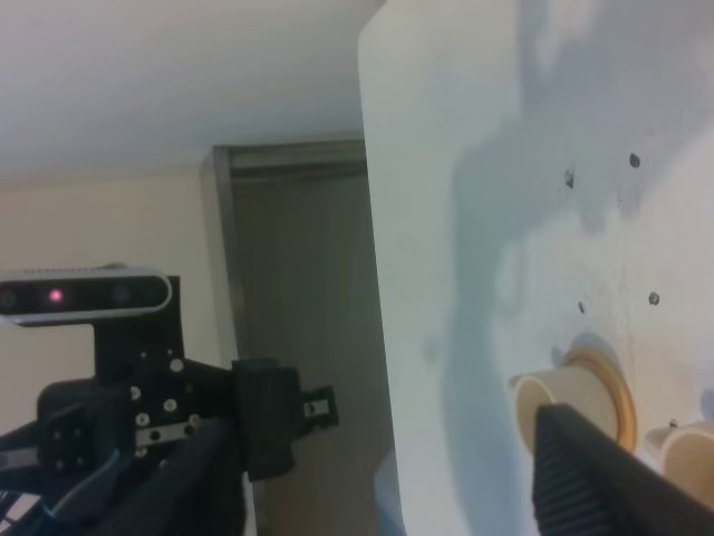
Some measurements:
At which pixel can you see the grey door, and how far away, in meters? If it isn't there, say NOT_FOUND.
(302, 279), 1.56 metres
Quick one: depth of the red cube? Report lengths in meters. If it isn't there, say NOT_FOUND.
NOT_FOUND
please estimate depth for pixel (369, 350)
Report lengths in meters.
Around 1.63 metres.
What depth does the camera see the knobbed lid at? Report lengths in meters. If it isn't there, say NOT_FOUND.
NOT_FOUND
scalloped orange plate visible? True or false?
False.
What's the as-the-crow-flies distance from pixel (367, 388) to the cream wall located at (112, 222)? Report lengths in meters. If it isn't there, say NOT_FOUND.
Around 0.69 metres.
